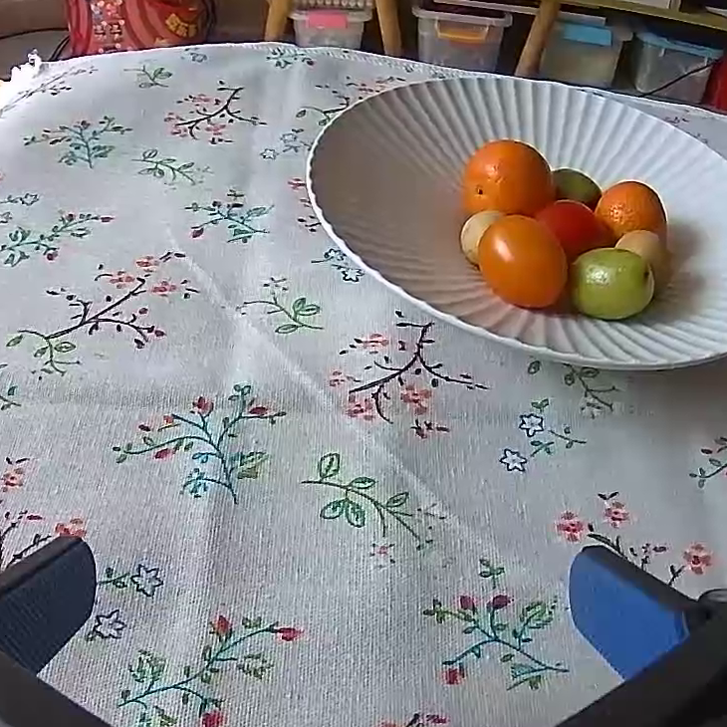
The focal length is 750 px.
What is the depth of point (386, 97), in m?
0.34
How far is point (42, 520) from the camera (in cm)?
21.6
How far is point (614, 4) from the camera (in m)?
1.06
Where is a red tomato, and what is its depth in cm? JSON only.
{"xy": [574, 223], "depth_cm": 28.0}
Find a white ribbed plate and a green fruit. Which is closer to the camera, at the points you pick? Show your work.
White ribbed plate: at (385, 164), depth ≈ 31.8 cm
Green fruit: at (612, 282), depth ≈ 25.2 cm
Comparison: 25.2 < 31.8
Closer to the camera: green fruit
